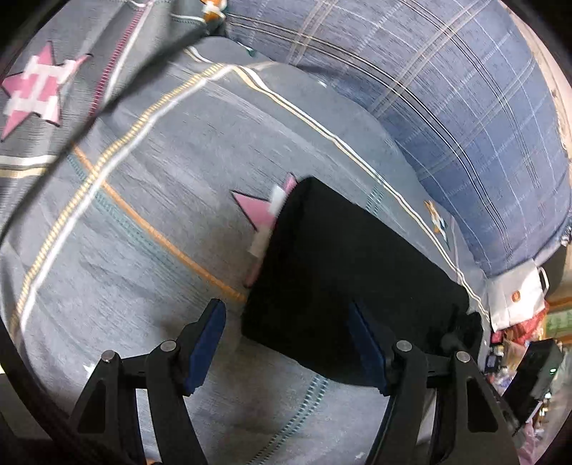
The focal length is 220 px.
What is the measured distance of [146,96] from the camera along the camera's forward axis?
0.147m

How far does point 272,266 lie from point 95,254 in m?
0.135

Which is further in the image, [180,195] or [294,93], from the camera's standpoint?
[294,93]

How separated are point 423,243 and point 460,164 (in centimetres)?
21.5

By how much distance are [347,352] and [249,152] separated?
19.1 centimetres

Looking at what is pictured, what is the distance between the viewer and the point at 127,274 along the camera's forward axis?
122mm

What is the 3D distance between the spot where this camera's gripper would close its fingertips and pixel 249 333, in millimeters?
41

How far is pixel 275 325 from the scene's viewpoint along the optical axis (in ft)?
0.495

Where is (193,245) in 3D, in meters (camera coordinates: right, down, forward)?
(-0.064, 0.001, 0.146)

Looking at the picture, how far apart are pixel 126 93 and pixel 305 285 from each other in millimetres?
240

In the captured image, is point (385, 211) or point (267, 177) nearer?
point (267, 177)

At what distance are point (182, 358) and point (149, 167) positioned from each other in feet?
0.477

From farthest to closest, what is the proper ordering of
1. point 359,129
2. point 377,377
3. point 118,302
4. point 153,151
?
point 359,129 → point 153,151 → point 118,302 → point 377,377

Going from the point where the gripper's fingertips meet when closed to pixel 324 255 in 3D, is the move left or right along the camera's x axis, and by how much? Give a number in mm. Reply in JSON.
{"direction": "right", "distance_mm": 33}

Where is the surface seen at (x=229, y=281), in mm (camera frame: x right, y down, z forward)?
(-39, 26, 152)

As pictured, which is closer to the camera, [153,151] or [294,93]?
[153,151]

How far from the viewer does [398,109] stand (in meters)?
0.279

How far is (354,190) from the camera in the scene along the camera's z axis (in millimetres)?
225

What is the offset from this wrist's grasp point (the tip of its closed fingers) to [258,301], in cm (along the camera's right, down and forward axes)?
(-1.8, 0.5, 2.2)

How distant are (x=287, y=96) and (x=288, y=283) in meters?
0.227

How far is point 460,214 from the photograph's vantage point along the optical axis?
1.272 feet

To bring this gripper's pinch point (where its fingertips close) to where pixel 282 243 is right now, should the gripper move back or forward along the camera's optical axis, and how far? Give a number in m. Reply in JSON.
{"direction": "forward", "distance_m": 0.038}

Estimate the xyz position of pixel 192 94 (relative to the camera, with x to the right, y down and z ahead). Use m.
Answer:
(-0.098, -0.160, 0.178)

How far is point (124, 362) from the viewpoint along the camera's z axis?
0.065 metres

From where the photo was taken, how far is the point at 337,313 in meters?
0.163

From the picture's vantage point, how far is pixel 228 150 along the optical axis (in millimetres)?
176

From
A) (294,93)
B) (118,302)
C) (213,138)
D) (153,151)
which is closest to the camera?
(118,302)
